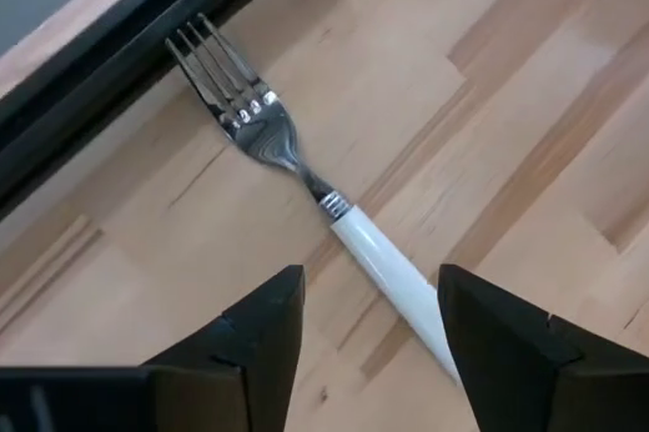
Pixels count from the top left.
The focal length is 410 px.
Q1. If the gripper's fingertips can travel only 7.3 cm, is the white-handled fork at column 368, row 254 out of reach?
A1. No.

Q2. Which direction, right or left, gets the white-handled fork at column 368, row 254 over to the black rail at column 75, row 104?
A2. Left.

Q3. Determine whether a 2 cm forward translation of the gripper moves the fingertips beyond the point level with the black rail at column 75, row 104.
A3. No.

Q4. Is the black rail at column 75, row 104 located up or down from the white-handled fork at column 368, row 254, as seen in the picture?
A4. Up.

